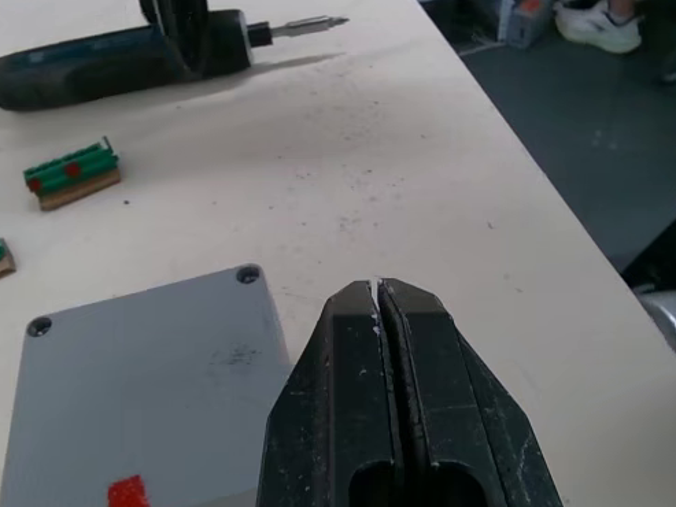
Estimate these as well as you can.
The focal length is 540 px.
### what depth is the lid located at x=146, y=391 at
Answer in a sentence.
The camera is separated from the lid located at x=146, y=391 by 0.149 m.

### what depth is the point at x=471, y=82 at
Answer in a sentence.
The camera is separated from the point at x=471, y=82 by 0.324 m.

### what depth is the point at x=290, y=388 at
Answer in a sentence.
The camera is separated from the point at x=290, y=388 by 0.069 m.

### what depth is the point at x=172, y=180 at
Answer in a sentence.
The camera is separated from the point at x=172, y=180 by 0.289 m.

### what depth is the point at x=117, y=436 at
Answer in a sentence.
The camera is separated from the point at x=117, y=436 by 0.140 m.

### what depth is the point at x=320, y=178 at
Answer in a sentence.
The camera is separated from the point at x=320, y=178 by 0.280 m.

